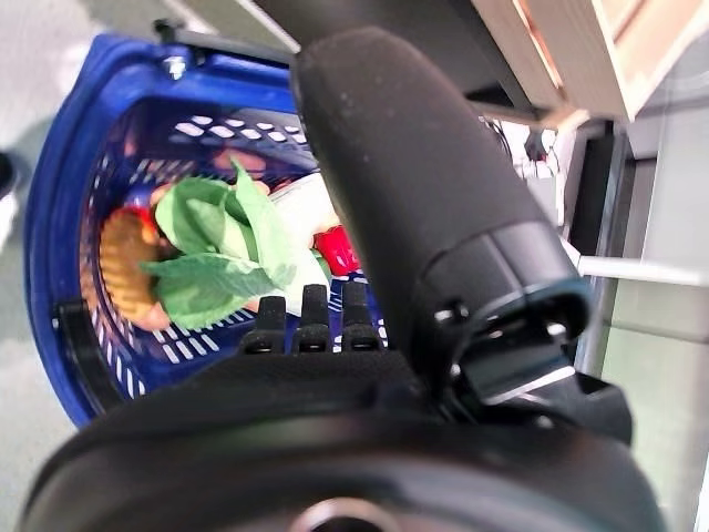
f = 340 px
Out of the leafy green cabbage at (217, 248) and point (139, 188), which is closer in?
That's the leafy green cabbage at (217, 248).
Which is closer to where the photo was taken from, point (104, 285) or point (84, 366)?
Point (84, 366).
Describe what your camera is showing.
A black gripper is held over a blue plastic basket containing a leafy green vegetable, a ridged brownish-orange item and something red, with part of a wooden structure at the upper right.
Range to point (417, 137)?
I'd estimate 6.3 centimetres.
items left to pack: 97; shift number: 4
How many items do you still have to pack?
97 items
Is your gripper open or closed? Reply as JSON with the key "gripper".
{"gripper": "open"}
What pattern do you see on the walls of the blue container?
Its walls have rows of slots and holes cut through them.
